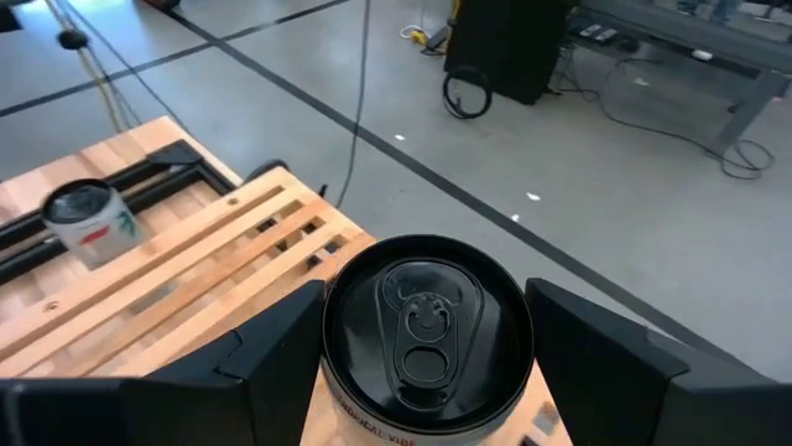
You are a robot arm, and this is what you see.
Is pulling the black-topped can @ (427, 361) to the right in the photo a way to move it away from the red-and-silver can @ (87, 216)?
Yes
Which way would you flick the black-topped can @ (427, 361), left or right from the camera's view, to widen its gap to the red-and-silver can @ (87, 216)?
Right
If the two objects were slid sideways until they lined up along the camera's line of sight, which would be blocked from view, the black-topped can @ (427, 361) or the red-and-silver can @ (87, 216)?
The red-and-silver can
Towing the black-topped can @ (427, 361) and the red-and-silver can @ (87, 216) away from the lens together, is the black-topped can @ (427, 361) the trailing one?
Yes
